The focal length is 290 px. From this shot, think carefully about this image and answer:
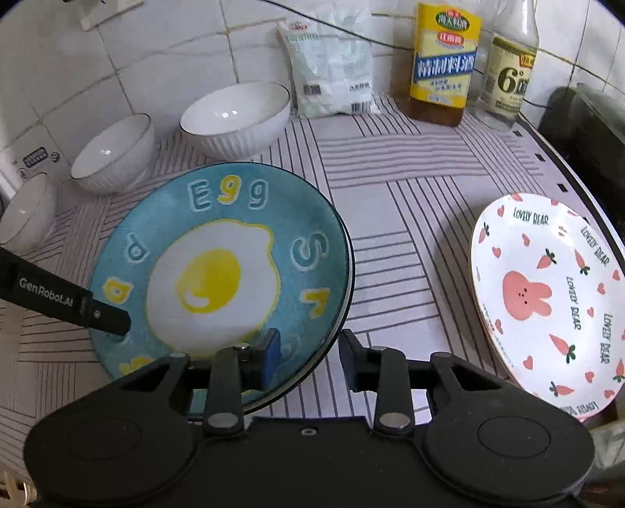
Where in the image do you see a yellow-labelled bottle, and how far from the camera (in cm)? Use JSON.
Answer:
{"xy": [444, 66], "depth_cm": 24.0}

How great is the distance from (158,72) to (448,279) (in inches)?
15.31

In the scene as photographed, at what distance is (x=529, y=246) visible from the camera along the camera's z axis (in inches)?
8.16

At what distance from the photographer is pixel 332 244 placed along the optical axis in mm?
186

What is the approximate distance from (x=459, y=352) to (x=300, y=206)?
15.6 cm

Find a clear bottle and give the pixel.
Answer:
[507,78]

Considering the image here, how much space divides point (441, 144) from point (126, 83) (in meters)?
0.395

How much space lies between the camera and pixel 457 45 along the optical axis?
0.212 metres

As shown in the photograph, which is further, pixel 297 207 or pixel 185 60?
pixel 185 60

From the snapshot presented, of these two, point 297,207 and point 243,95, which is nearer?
point 297,207

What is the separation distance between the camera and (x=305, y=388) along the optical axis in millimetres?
173

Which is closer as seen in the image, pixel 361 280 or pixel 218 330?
pixel 218 330

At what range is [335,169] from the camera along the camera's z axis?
27.2 centimetres

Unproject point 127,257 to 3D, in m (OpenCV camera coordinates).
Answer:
(-0.148, -0.008, 0.202)

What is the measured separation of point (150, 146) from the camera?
0.268m

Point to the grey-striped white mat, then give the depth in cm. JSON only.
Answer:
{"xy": [410, 234], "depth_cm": 23.0}

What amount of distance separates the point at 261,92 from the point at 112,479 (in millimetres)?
342

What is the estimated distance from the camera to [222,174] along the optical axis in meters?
0.227

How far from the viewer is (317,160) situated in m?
0.281

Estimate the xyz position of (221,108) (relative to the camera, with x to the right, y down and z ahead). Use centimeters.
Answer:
(-10.1, -18.1, 28.5)

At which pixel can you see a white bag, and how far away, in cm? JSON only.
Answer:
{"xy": [332, 70], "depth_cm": 26.2}
